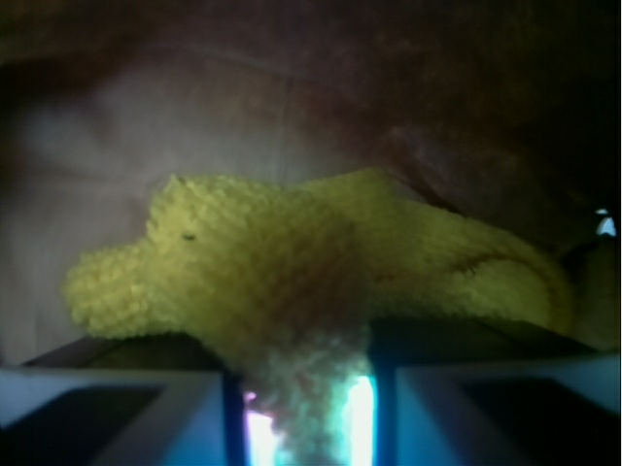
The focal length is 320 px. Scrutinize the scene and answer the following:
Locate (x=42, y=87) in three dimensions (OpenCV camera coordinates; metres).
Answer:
(-0.055, -0.032, 0.064)

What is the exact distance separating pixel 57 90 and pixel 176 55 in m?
0.03

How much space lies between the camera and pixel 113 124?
7.2 cm

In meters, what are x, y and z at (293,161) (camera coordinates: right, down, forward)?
(0.000, -0.018, 0.077)

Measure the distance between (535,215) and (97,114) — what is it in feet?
0.34

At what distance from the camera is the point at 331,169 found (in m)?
0.08

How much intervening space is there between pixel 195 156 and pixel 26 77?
0.04 m

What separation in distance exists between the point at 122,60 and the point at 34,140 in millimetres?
27

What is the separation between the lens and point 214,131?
7.6 cm

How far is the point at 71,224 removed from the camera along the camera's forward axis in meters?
0.07

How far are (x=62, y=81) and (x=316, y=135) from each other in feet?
0.19

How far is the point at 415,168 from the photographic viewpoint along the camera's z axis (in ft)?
0.24

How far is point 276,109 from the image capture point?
0.243ft

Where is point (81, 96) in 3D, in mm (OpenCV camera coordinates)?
(-48, -31, 68)

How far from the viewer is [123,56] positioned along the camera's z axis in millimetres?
66

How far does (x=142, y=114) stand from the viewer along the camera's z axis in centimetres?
7.2

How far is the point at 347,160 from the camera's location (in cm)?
7.7
